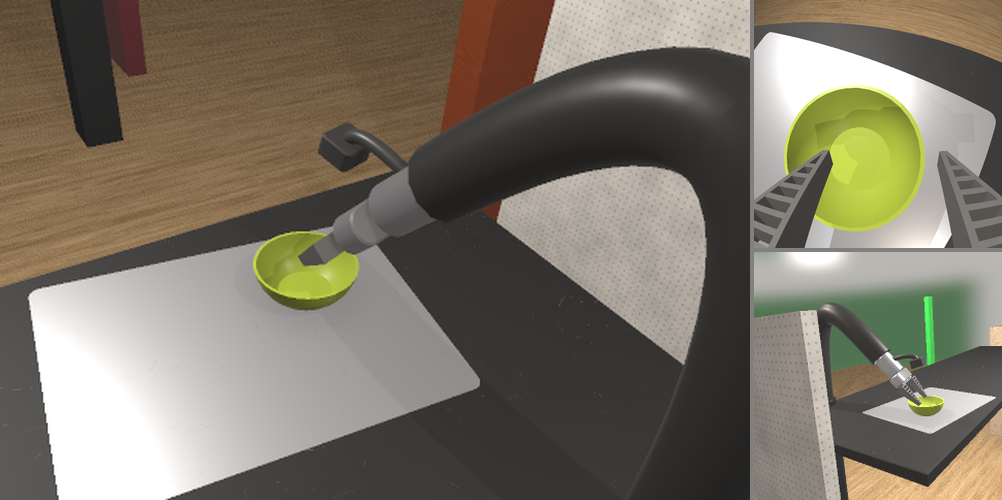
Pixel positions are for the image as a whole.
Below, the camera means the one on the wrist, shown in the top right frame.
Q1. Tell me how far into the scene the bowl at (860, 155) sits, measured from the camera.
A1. 0.151 meters

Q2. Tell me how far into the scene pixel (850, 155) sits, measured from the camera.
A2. 0.152 meters

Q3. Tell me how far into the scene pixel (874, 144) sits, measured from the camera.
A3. 0.152 meters

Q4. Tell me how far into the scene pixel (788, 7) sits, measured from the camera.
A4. 1.516 meters

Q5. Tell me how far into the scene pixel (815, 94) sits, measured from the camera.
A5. 0.178 meters

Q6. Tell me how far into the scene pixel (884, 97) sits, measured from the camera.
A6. 0.124 meters

